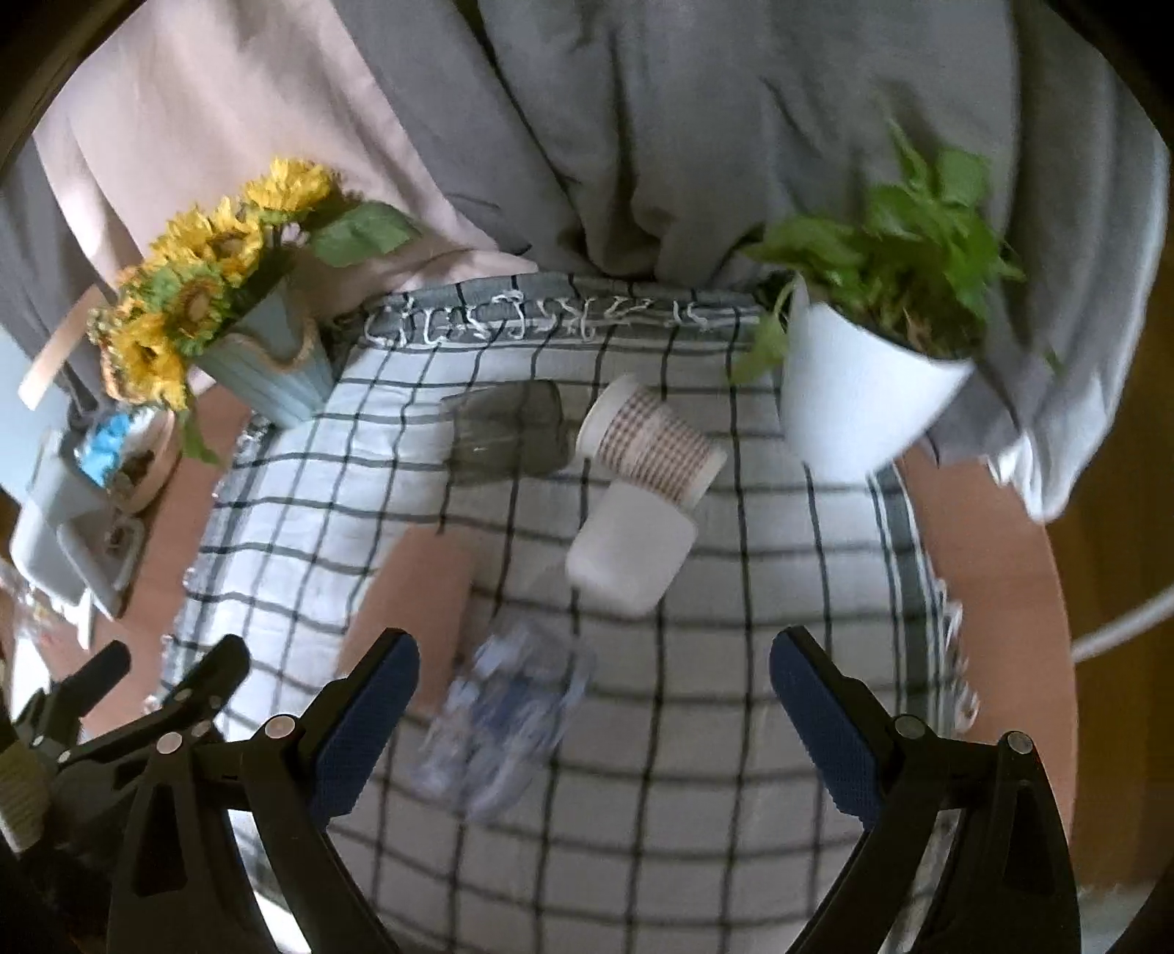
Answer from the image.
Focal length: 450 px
To grasp the white cup at x=629, y=547, the gripper must open about 0.066m.
By my estimate, the white cup at x=629, y=547 is 0.265m from the camera.
The straight-line distance between the checked paper cup at x=654, y=439 and the white cup at x=629, y=547 is 0.080m.
The green plant lies at roughly 0.191m from the camera.
